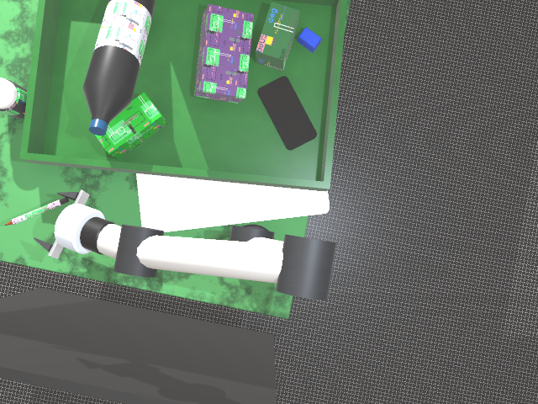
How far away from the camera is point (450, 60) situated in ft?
6.281

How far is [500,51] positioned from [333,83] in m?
1.114

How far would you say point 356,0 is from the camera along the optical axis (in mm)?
1925

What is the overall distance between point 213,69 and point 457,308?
49.35 inches

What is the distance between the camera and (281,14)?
1079mm

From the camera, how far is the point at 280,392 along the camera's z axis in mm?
1859

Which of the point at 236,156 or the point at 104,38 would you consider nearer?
the point at 104,38

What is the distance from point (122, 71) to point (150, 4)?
0.596 feet

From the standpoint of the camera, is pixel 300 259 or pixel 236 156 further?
pixel 236 156

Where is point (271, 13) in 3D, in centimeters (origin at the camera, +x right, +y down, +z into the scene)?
(0.4, -36.6, 107.9)

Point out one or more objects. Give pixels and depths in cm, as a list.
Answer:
- phone [287,113]: 113.8 cm

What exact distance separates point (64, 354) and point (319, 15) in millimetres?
890

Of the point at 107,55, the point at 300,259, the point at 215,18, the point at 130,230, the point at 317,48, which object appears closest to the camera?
the point at 300,259

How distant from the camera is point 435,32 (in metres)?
1.919

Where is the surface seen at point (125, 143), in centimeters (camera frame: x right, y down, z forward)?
(-27.8, -11.3, 107.8)

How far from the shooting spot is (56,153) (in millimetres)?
1143

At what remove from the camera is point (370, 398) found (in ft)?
6.097

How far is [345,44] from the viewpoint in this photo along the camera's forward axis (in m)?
1.917
